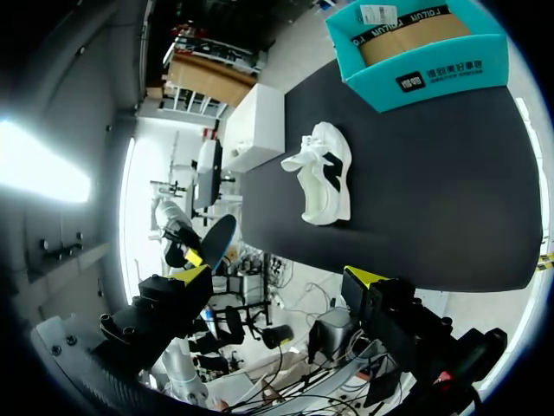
Which of the spot at pixel (164, 143) and the spot at pixel (328, 123) is at the greater distance from the camera?
Answer: spot at pixel (164, 143)
Depth reading at the spot at pixel (317, 290) in metres? Just the number.
Answer: 1.49
Of the two, the spot at pixel (428, 168) and the spot at pixel (229, 58), which is closest to the camera?
Answer: spot at pixel (428, 168)
